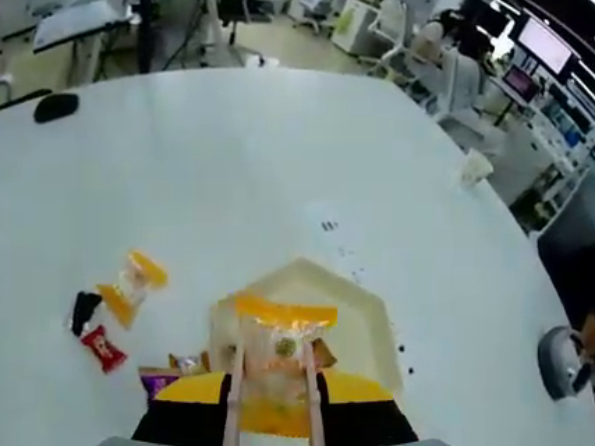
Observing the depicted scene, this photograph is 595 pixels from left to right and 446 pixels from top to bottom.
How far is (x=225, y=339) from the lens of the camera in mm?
276

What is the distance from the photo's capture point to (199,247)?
0.339 metres

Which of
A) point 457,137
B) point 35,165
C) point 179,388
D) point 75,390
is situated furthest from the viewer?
point 457,137

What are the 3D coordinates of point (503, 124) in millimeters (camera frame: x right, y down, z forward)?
(1930, -925, 2147)

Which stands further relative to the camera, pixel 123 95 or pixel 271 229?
pixel 123 95

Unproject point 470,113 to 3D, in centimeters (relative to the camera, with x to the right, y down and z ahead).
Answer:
(105.4, -66.7, 148.2)

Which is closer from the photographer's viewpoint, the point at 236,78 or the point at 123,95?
the point at 123,95

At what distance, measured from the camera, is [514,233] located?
0.612m

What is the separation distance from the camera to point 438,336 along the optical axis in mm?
365

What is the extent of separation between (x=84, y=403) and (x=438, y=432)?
1.355ft

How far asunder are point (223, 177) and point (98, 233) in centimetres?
19.4

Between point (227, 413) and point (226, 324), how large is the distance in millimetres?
225

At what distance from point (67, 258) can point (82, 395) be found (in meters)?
0.162

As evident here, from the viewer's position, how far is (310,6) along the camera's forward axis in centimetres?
328.7

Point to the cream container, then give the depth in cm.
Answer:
(375, 317), 33.1 cm

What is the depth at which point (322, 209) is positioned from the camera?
0.437 meters

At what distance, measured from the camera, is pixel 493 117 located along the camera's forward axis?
7.111 ft

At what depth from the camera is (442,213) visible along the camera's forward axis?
535 mm
